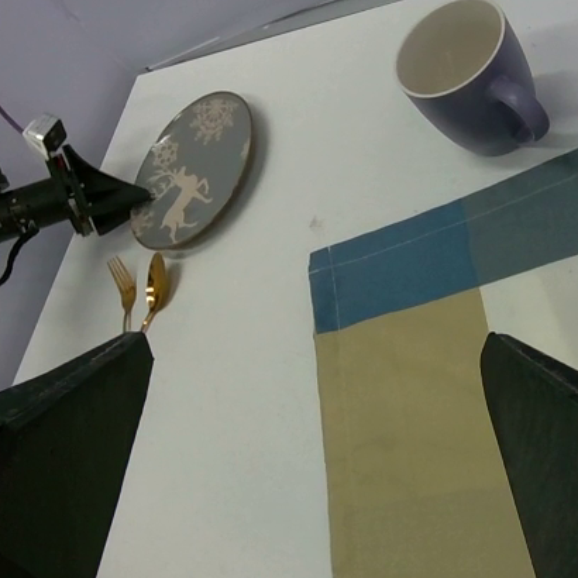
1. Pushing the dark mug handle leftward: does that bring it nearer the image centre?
yes
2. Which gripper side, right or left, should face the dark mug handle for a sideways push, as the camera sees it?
right
